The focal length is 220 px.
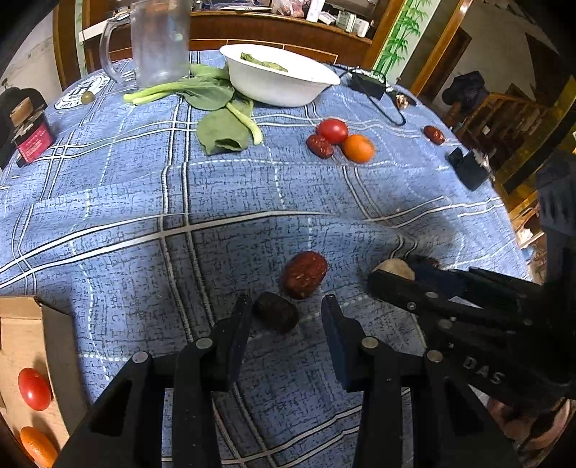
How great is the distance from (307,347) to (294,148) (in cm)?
16.8

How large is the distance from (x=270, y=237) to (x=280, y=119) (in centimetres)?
15.9

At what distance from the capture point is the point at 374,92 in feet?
1.091

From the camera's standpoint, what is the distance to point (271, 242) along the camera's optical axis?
5.10 inches

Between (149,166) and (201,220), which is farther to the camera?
(149,166)

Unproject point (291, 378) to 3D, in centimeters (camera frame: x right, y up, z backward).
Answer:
(0.2, -7.8, -11.0)

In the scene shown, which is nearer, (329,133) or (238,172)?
(238,172)

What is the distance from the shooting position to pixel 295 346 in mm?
120

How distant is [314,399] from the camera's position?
10.6cm

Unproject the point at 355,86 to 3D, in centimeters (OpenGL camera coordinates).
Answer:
(12.8, 29.3, -32.7)

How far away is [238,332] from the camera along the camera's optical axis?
0.088m

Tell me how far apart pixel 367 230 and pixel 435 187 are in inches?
7.01

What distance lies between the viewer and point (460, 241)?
0.541 feet

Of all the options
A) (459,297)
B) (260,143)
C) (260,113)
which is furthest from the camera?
(260,113)

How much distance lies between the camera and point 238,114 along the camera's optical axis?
0.194 m

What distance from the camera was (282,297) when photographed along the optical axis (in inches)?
5.13

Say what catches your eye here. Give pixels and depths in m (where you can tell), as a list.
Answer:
- small dark fruit [276, 316]: 0.115 m
- orange fruit [37, 446]
- red tomato [34, 388]
- wrinkled red date [304, 274]: 0.126 m

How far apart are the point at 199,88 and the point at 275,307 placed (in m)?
0.248
